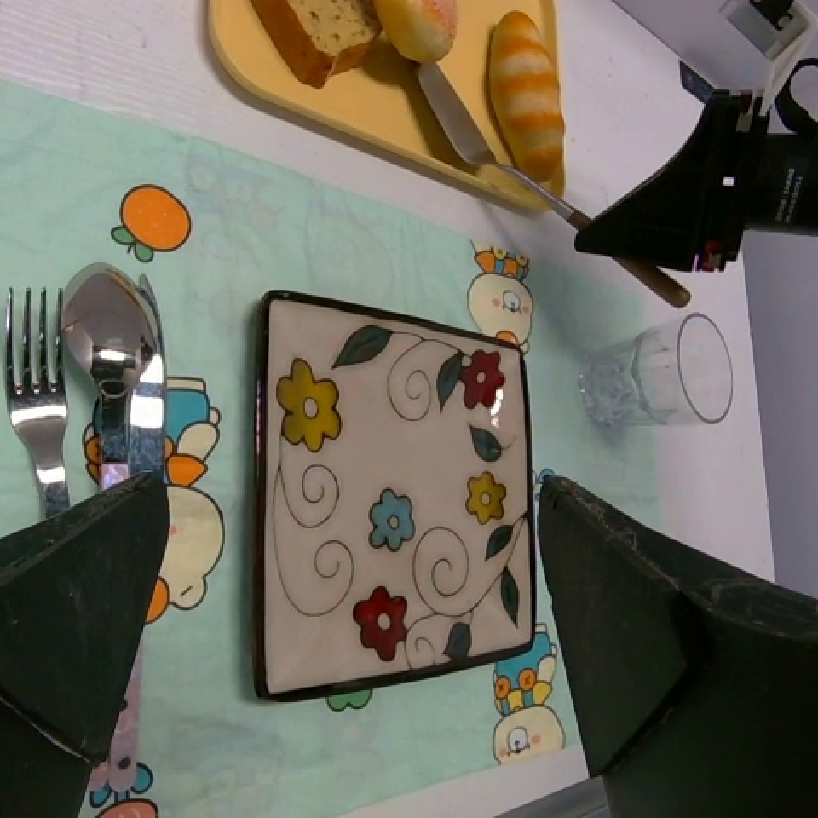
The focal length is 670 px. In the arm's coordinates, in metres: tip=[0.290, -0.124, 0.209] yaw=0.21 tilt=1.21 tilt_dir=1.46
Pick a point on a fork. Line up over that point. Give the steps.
Fork: at (36, 401)
Going straight down, the gripper lands at: (84, 523)
Error right in the picture: about -0.026 m
Error up in the picture: about 0.052 m
Picture right, in the arm's axes = (cos(yaw), sin(yaw)) = (cos(0.21), sin(0.21)) = (0.978, 0.208)
Picture up, in the arm's axes = (-sin(yaw), cos(yaw)) = (-0.208, 0.978)
Move = error right * picture right + error up * picture up = -0.026 * (0.978, 0.208) + 0.052 * (-0.208, 0.978) = (-0.036, 0.045) m
Target = tip + move = (0.290, -0.124) + (-0.036, 0.045) = (0.254, -0.079) m
Length of the move = sqrt((-0.036)^2 + 0.045^2) = 0.058 m
Already lined up (within 0.02 m)? 0.058 >= 0.02, so no
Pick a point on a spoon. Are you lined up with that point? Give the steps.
Spoon: at (108, 328)
Going straight down, the gripper lands at: (84, 523)
Error right in the picture: about -0.001 m
Error up in the picture: about 0.088 m
Picture right, in the arm's axes = (cos(yaw), sin(yaw)) = (cos(0.21), sin(0.21)) = (0.978, 0.208)
Picture up, in the arm's axes = (-sin(yaw), cos(yaw)) = (-0.208, 0.978)
Move = error right * picture right + error up * picture up = -0.001 * (0.978, 0.208) + 0.088 * (-0.208, 0.978) = (-0.019, 0.086) m
Target = tip + move = (0.290, -0.124) + (-0.019, 0.086) = (0.271, -0.038) m
Length of the move = sqrt((-0.019)^2 + 0.086^2) = 0.088 m
Lined up (within 0.02 m)? 0.088 >= 0.02, so no
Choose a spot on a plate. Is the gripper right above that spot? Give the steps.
Plate: at (396, 558)
Going straight down, the gripper lands at: (84, 523)
Error right in the picture: about 0.175 m
Error up in the picture: about -0.014 m
Picture right, in the arm's axes = (cos(yaw), sin(yaw)) = (cos(0.21), sin(0.21)) = (0.978, 0.208)
Picture up, in the arm's axes = (-sin(yaw), cos(yaw)) = (-0.208, 0.978)
Move = error right * picture right + error up * picture up = 0.175 * (0.978, 0.208) + (-0.014) * (-0.208, 0.978) = (0.174, 0.023) m
Target = tip + move = (0.290, -0.124) + (0.174, 0.023) = (0.464, -0.101) m
Length of the move = sqrt(0.174^2 + 0.023^2) = 0.176 m
Lined up (within 0.02 m)? 0.176 >= 0.02, so no
